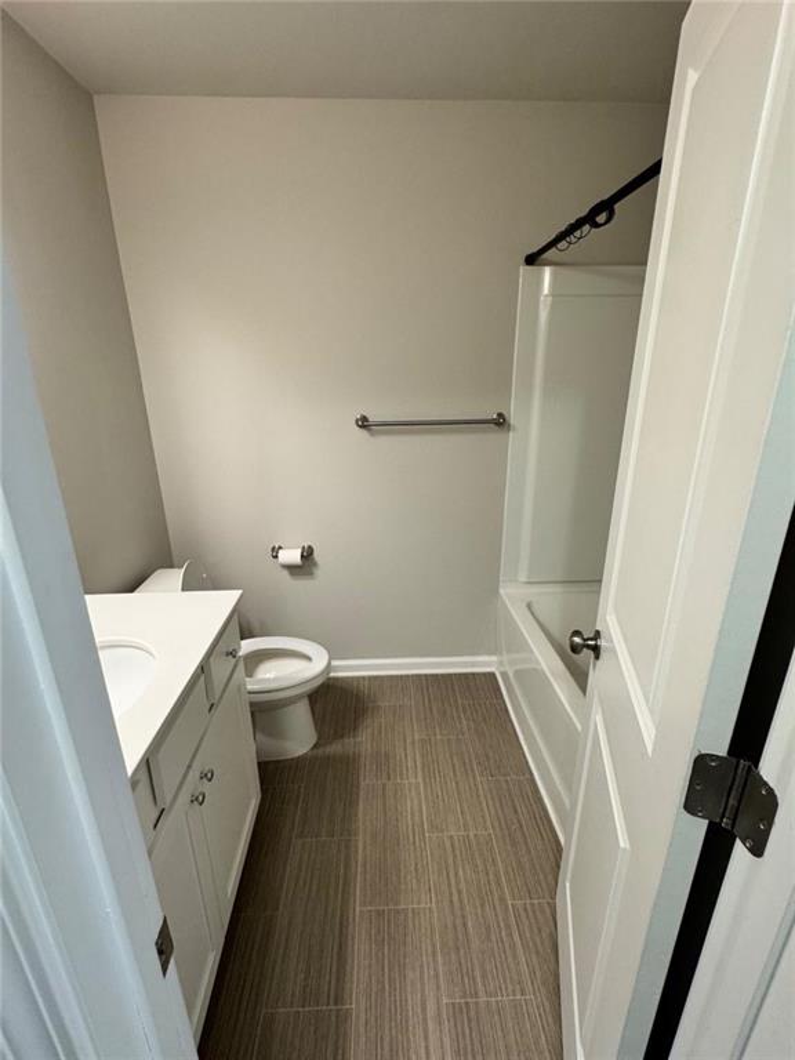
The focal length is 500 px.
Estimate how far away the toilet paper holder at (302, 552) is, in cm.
228.5
